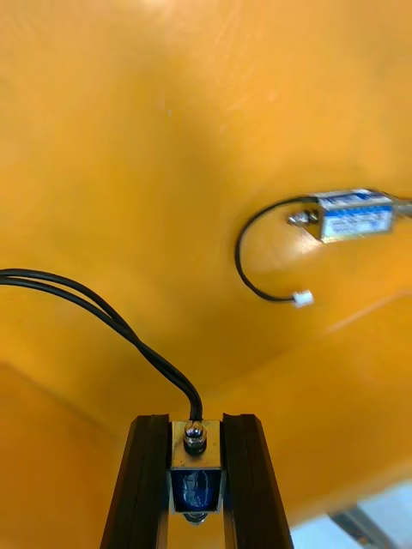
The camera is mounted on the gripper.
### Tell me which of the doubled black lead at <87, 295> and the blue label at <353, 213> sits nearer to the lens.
the blue label

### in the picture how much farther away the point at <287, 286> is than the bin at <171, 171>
1.3 in

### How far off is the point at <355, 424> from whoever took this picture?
5.4 in

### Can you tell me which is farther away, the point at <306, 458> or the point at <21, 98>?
the point at <306, 458>

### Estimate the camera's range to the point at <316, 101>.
4.5 in

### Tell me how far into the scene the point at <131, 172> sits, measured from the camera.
4.7 in

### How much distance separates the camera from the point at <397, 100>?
4.6 in

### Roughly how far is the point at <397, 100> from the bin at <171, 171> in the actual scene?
3.3 in

